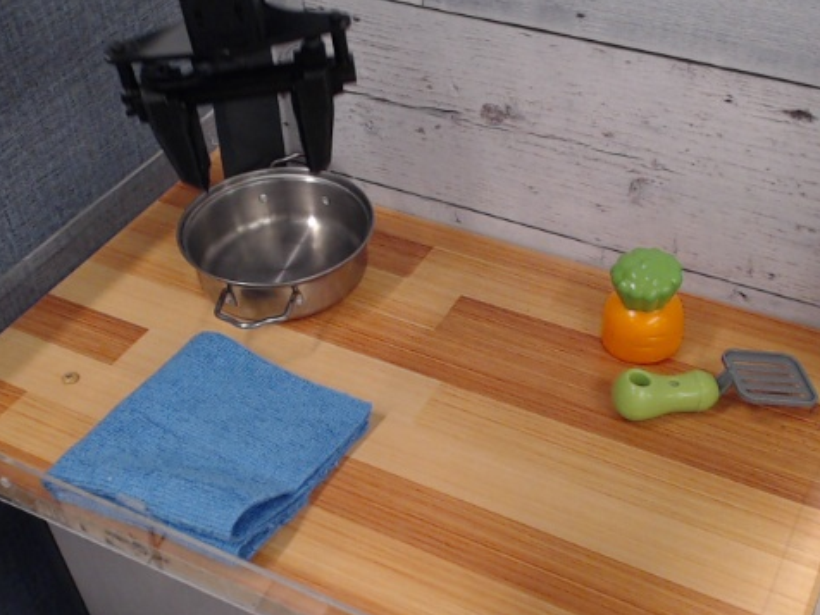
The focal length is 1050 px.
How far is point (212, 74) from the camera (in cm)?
45.3
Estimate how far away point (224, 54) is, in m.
0.429
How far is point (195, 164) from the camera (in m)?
0.466
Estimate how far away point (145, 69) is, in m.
0.446
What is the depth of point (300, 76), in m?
0.446
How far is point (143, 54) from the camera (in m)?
0.434
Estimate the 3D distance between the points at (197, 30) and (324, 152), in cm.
7.7
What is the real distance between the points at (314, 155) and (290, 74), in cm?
3.8
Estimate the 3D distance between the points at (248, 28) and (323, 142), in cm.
6.0
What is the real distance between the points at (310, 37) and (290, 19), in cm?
1.6
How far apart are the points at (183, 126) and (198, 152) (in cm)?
2.6
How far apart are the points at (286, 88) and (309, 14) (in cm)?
3.2
